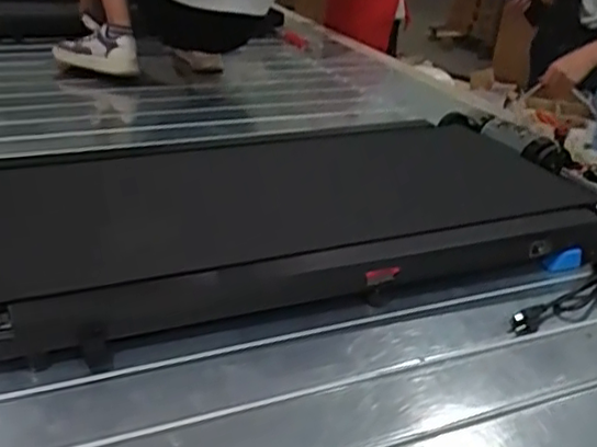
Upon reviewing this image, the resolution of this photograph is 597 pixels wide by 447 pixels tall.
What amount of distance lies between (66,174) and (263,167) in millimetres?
382

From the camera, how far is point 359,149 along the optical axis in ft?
4.76

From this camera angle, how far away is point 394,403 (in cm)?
76.2

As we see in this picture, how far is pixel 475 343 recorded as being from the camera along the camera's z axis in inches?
34.78

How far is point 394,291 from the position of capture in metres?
0.94

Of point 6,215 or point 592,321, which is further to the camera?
point 6,215

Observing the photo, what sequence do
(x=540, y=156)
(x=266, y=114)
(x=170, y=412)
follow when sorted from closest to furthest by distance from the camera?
(x=170, y=412)
(x=540, y=156)
(x=266, y=114)

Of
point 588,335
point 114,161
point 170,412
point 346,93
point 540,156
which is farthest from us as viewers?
point 346,93

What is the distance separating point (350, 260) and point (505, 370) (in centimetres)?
23.8

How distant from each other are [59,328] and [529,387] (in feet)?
1.78

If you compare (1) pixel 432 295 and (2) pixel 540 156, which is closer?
(1) pixel 432 295

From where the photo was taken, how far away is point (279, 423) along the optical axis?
28.43 inches

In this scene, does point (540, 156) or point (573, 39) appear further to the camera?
point (573, 39)

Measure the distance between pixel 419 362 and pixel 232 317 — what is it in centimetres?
23.7

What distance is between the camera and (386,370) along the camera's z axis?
2.686ft

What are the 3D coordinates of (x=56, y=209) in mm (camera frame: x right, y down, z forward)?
(-417, -24, 1184)

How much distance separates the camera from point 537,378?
0.82 metres

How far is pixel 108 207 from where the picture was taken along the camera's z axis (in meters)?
1.21

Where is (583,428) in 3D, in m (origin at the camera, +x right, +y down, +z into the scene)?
(0.308, 0.222, 0.745)

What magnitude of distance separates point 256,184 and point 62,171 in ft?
1.27

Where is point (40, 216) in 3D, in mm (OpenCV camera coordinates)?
(-412, -11, 1094)

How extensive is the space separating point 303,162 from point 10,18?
1307mm

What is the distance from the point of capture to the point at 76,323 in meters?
0.77
